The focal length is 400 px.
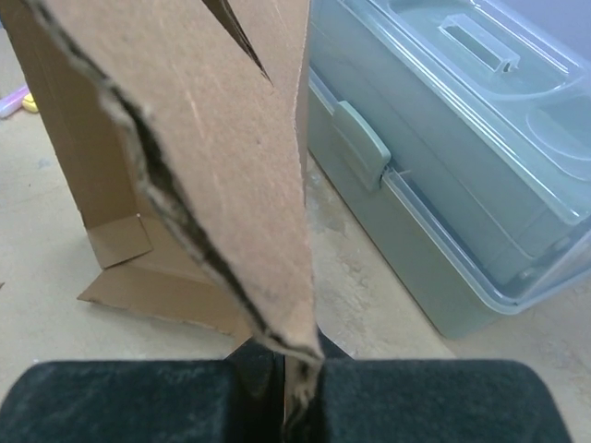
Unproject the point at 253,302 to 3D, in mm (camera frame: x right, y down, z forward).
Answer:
(-6, 12, 61)

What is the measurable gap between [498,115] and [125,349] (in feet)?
1.241

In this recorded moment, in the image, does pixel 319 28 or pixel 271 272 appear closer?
pixel 271 272

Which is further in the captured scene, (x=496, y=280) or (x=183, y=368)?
(x=496, y=280)

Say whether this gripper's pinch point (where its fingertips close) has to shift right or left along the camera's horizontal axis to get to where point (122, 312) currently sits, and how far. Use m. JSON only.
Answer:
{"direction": "left", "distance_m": 0.168}

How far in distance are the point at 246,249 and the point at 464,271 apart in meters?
0.316

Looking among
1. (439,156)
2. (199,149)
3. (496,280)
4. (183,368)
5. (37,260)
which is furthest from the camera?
(37,260)

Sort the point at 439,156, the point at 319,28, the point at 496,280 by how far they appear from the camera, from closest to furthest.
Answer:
the point at 496,280 < the point at 439,156 < the point at 319,28

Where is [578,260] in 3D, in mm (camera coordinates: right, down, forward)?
(224, 31, 314)

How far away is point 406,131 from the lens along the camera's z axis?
0.384m

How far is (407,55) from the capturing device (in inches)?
14.03

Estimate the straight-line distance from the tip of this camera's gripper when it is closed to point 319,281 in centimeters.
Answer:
29.8

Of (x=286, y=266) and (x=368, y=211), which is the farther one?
(x=368, y=211)

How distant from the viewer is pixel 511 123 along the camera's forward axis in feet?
0.984

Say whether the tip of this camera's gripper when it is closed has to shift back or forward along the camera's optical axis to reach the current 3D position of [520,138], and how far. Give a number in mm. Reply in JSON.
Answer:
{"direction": "forward", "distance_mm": 146}

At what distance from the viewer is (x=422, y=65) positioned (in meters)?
0.347

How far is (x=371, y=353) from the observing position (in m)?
0.399

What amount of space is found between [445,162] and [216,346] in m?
0.272

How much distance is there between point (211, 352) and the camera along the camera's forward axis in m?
0.380

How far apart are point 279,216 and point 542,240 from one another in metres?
0.288

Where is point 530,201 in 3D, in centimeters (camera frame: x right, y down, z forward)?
(17.1, -1.4, 29.0)

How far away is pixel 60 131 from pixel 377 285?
13.54 inches

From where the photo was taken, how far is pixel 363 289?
1.450 feet

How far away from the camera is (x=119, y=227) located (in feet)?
1.426

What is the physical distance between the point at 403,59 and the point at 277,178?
0.331 meters

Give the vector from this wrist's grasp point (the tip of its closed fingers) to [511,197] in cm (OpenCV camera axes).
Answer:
(16.6, -4.7, 15.6)

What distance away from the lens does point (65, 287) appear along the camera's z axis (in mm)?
399
